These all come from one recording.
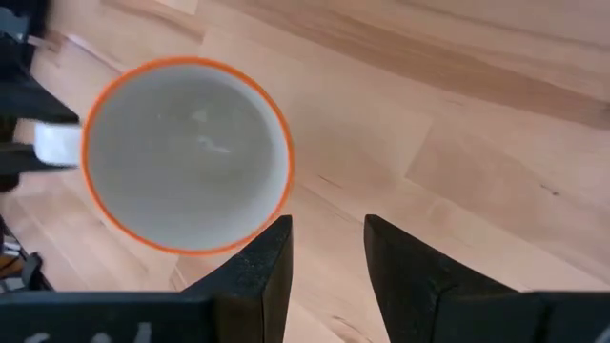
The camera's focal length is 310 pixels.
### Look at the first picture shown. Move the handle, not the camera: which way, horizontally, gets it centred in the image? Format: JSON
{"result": "right"}

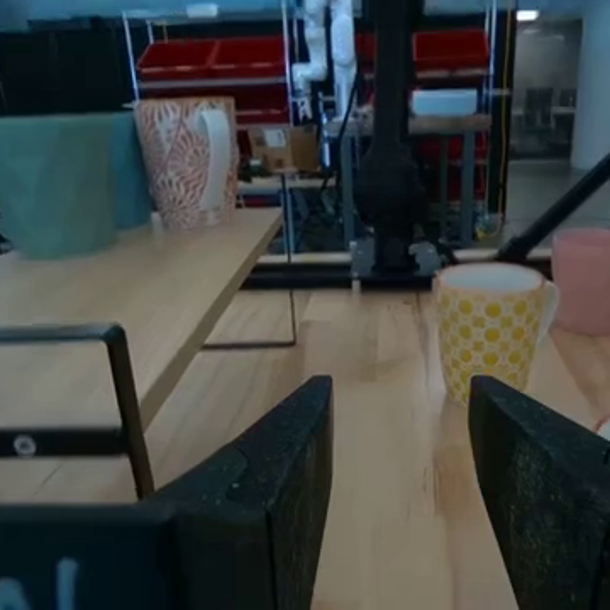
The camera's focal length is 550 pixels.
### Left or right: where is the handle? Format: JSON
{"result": "left"}

